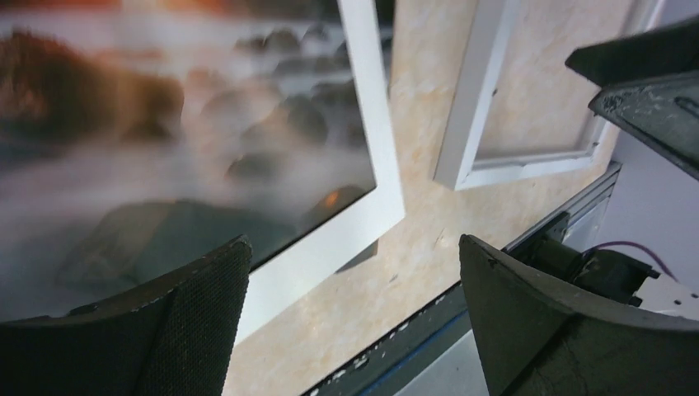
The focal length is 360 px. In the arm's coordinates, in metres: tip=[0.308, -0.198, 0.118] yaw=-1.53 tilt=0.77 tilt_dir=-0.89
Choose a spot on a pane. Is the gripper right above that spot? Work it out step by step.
Pane: pixel (183, 139)
Going straight down, the gripper lands at: (256, 174)
Gap right in the image ≈ -0.038 m
Gap up in the image ≈ 0.030 m
Image right, in the arm's axes = (cos(yaw), sin(yaw)) = (cos(-1.53), sin(-1.53)) = (0.041, -0.999)
Image up, in the arm's axes = (-sin(yaw), cos(yaw)) = (0.999, 0.041)
Move = gap right × image right + gap up × image up = -0.038 × (0.041, -0.999) + 0.030 × (0.999, 0.041) = (0.028, 0.039) m
Goal = tip + move = (0.308, -0.198) + (0.028, 0.039) = (0.336, -0.159) m
Length of the move = √(0.028² + 0.039²) = 0.048 m
Lined up (within 0.02 m)? 0.048 ≥ 0.02, so no
